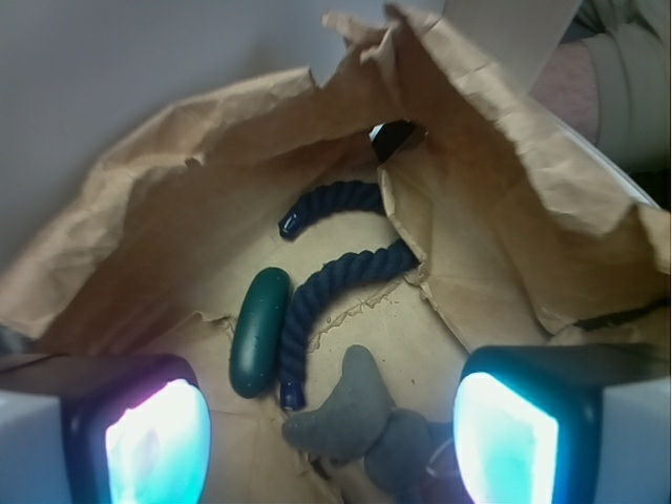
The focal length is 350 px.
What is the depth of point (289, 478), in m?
0.17
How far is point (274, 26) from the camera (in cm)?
15.2
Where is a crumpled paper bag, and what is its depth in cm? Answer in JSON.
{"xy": [494, 219], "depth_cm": 18.8}
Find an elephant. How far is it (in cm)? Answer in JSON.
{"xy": [362, 419], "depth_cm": 15.6}
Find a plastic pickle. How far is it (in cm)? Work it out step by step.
Pixel: (259, 332)
Edge pixels: (244, 397), (272, 268)
Size in the image = sqrt((272 - 244)^2 + (397 - 268)^2) = 132 px
Actual size: about 7.1 cm
Depth = focal length * actual size / size in the image = 350 * 7.1 / 132 = 18.8 cm
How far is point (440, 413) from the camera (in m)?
0.19
